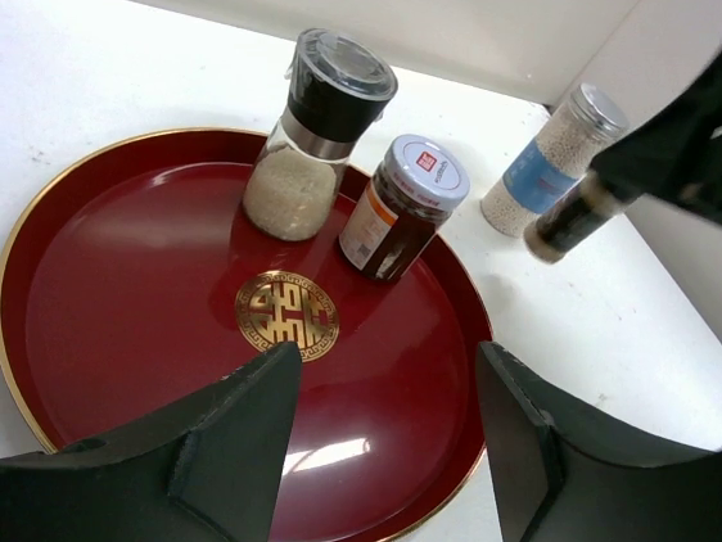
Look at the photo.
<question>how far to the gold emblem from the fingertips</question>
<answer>19.3 centimeters</answer>
